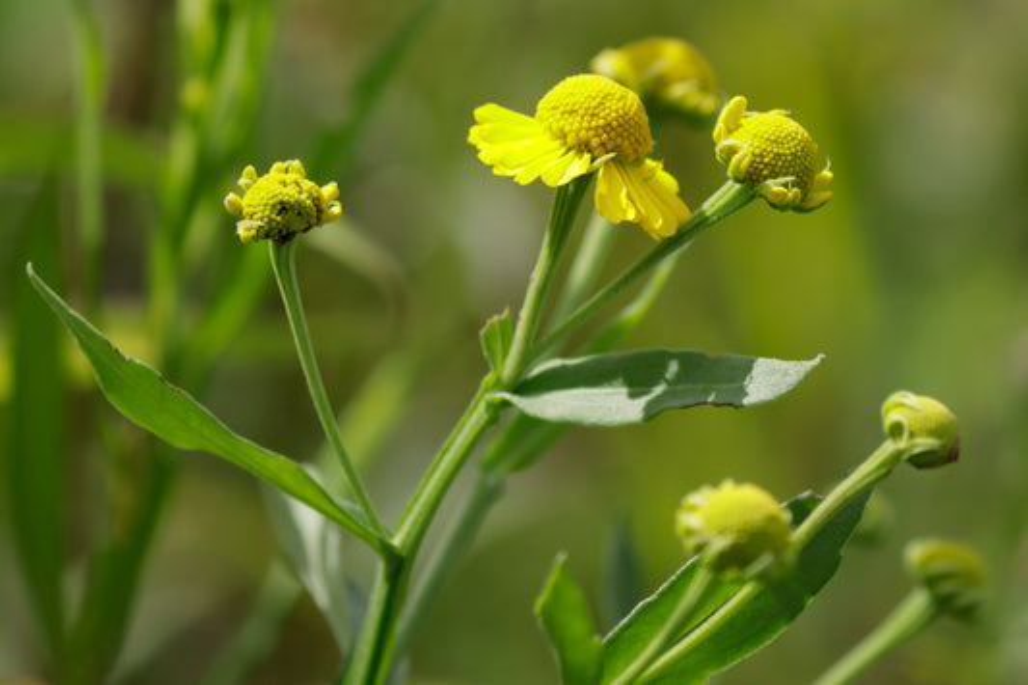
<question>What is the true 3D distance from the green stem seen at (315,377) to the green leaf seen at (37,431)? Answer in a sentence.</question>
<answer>Taking depth into account, the green stem seen at (315,377) and the green leaf seen at (37,431) are 7.9 cm apart.</answer>
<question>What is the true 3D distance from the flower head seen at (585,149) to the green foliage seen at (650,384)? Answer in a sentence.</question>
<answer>Taking depth into account, the flower head seen at (585,149) and the green foliage seen at (650,384) are 2.7 cm apart.</answer>
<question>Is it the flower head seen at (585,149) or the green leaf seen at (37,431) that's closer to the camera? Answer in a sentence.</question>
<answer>Measured from the camera, the closer of the flower head seen at (585,149) and the green leaf seen at (37,431) is the flower head.</answer>
